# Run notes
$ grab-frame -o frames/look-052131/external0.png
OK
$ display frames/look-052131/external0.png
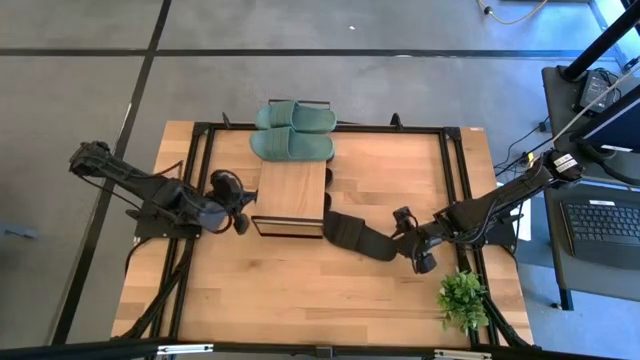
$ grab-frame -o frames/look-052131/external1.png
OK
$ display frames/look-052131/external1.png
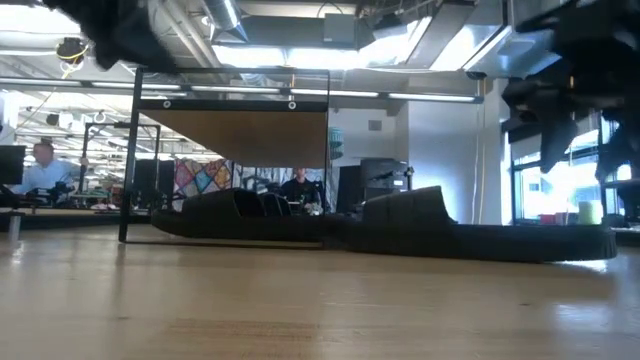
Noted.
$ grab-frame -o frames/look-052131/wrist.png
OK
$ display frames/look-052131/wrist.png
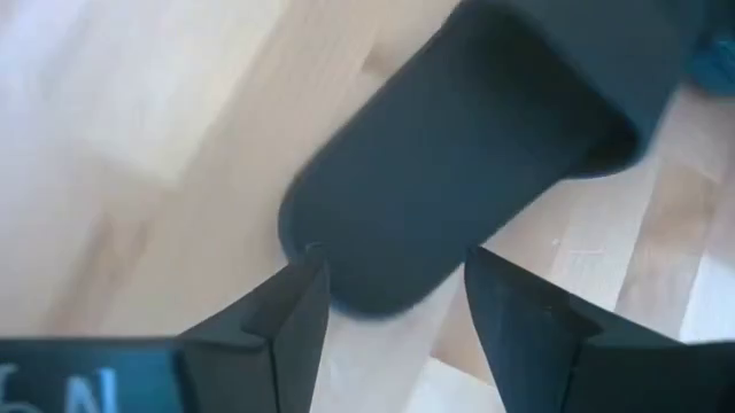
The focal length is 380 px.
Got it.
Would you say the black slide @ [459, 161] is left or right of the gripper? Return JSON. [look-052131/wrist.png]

{"estimate": "right"}

